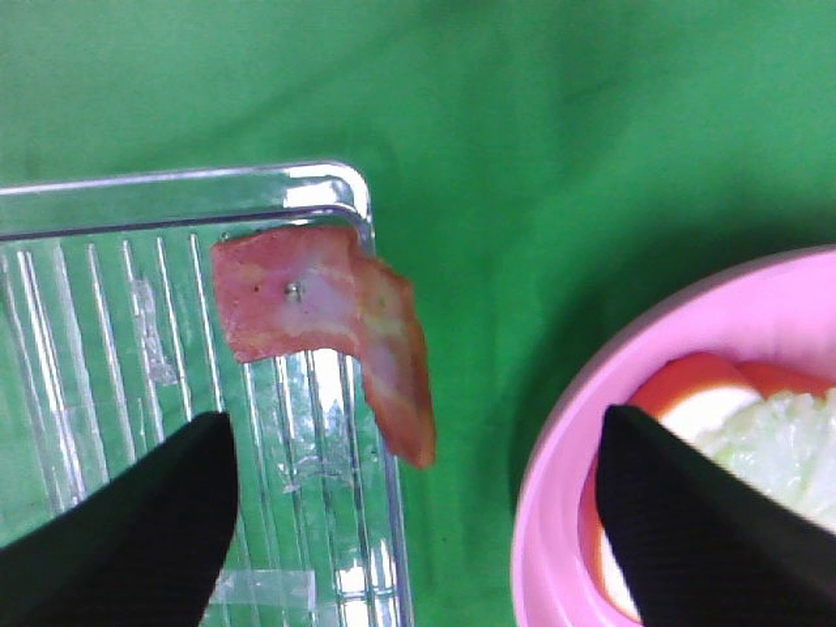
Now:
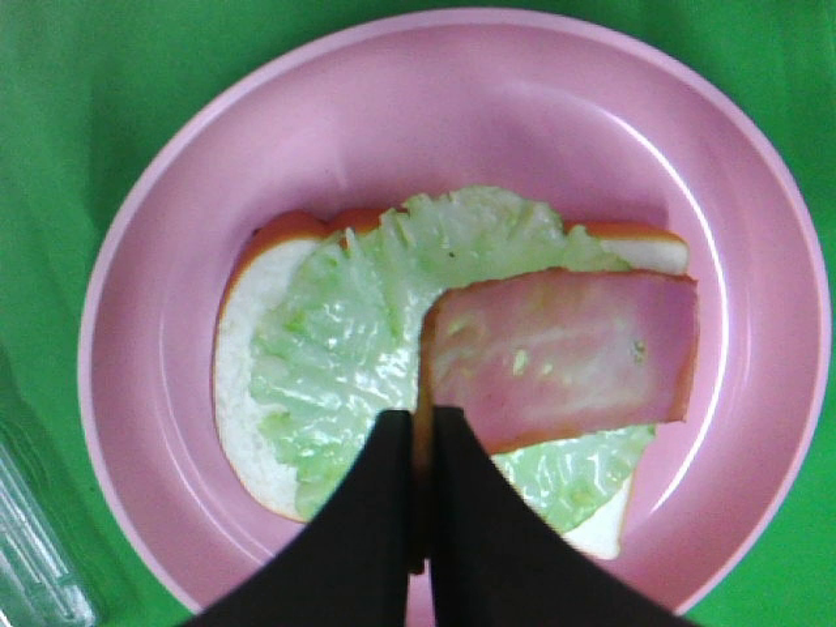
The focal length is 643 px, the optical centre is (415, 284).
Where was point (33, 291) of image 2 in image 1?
[475, 363]
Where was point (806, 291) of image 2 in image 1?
out of view
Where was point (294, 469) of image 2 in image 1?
hidden
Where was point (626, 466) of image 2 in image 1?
out of view
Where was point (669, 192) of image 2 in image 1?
out of view
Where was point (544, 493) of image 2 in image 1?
out of view
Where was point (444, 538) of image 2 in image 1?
on the gripper
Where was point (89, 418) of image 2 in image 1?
[537, 496]
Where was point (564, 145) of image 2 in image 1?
out of view
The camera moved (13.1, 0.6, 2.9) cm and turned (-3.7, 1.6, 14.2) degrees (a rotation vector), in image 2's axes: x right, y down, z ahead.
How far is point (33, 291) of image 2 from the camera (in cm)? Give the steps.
Same point in image 1: (475, 363)
Lens distortion: small
Corrected for the turn = (475, 363) rotated by (3.7, -1.6, -14.2) degrees = (469, 307)
Shift in x = 469 - 33 = 436 px
Pixels from centre = 469 - 415 = 54 px
Depth = (focal length · move right - pixels from centre · move ahead) / shift = (643 · 13.1 - 54 · 2.9) / 436 = (8423.3 - 156.6) / 436 = 8266.7 / 436 = 19.0 cm
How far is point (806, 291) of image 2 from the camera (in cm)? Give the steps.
Same point in image 1: out of view, so can't triangulate
Depth by eye ≈ 18.5 cm
